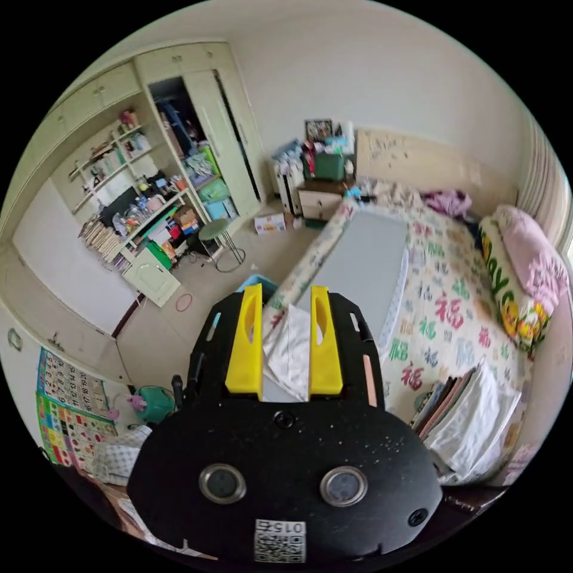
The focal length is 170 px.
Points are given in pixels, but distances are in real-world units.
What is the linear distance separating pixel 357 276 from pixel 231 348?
2.826ft

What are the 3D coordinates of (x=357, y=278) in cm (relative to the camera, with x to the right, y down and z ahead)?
(35.5, -7.6, 83.0)

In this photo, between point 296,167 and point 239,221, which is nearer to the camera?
point 296,167

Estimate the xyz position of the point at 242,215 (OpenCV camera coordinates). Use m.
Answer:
(-0.639, -1.056, 2.130)

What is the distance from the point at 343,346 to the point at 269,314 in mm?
759

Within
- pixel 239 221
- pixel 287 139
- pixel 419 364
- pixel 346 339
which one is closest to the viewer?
pixel 346 339

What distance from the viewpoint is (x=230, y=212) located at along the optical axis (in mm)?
2001

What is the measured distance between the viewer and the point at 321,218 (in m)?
1.688

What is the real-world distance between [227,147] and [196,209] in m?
0.832

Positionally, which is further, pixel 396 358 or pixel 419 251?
pixel 419 251

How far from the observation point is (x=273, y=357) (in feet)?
2.131

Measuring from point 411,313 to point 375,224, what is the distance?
0.687 meters

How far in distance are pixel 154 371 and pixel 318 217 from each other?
2.310 m

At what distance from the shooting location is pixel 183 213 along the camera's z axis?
1.537m

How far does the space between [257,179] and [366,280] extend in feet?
6.844

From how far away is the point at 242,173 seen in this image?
1791mm

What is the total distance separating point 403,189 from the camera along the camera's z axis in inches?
43.92

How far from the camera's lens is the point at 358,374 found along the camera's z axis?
0.064m

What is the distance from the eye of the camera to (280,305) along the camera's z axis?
833mm

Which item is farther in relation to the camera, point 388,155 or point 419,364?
point 388,155

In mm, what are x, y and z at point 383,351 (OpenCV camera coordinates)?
(390, 243, 610)

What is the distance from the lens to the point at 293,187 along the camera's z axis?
1.628m

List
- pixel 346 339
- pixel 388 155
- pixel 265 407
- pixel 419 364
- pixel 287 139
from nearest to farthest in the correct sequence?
pixel 265 407, pixel 346 339, pixel 419 364, pixel 388 155, pixel 287 139
